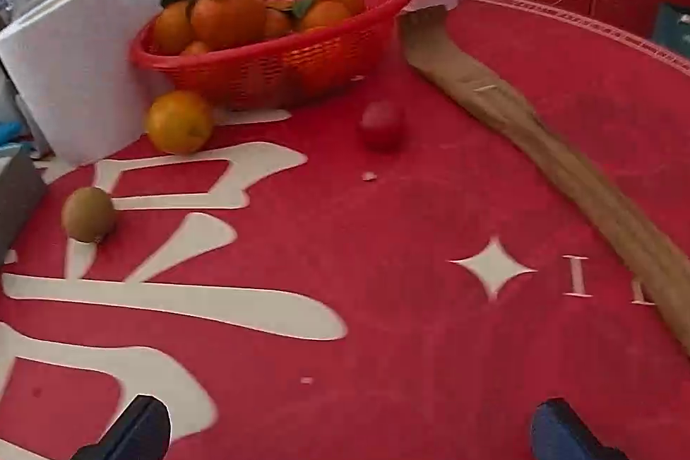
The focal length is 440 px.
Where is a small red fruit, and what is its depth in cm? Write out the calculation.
Position in the image: (381, 125)
Endpoints: (359, 126), (404, 126)
Size in pixels = 404 - 359 = 45 px
Physical size ≈ 2.0 cm
Distance from the camera = focal length · physical size / size in pixels = 440 · 2.0 / 45 = 19.6 cm
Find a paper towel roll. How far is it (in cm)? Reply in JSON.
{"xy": [75, 74], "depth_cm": 18.5}
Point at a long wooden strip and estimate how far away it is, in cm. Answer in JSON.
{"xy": [626, 244], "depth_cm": 13.8}
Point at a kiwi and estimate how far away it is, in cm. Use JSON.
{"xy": [90, 213], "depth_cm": 17.0}
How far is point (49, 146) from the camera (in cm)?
24.2
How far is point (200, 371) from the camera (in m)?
0.139
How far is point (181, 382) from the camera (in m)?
0.137
